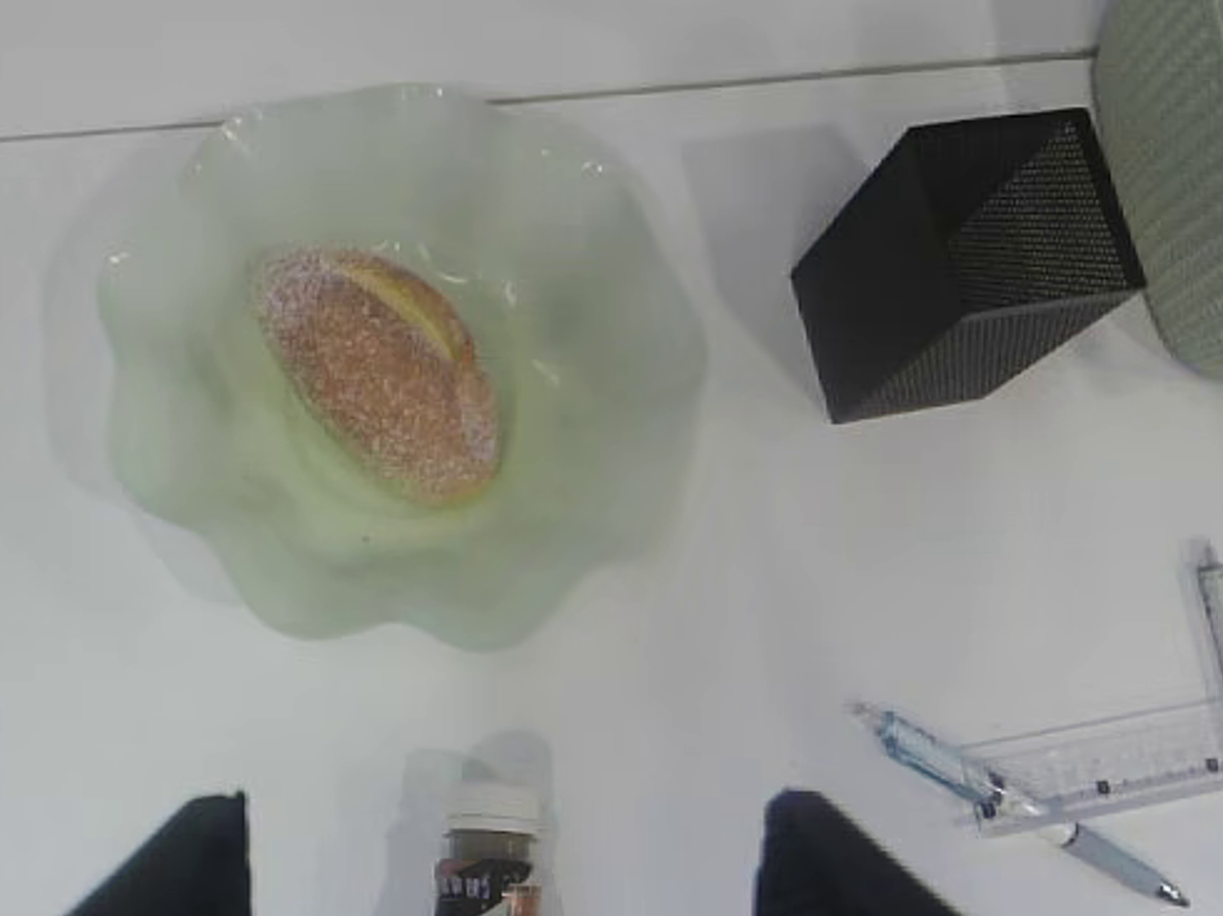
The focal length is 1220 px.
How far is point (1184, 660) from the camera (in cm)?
51.3
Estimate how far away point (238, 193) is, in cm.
45.5
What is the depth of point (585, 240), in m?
0.476
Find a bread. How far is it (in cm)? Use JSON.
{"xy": [373, 348], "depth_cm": 42.6}
